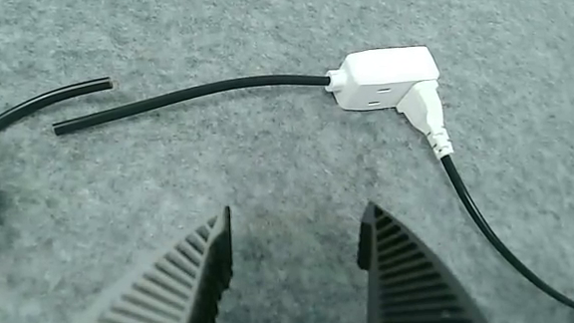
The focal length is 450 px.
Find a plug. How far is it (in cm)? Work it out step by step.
Position in the image: (373, 80)
Edges: (330, 84), (437, 72)
Apparent span = √((437 − 330)² + (84 − 72)²) = 108 px
True span ≈ 5.0 cm
Depth = focal length × true span ÷ apparent span = 450 × 5.0 ÷ 108 = 20.8 cm
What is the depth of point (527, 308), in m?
0.180
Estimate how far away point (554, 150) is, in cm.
22.3
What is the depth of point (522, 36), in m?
0.260
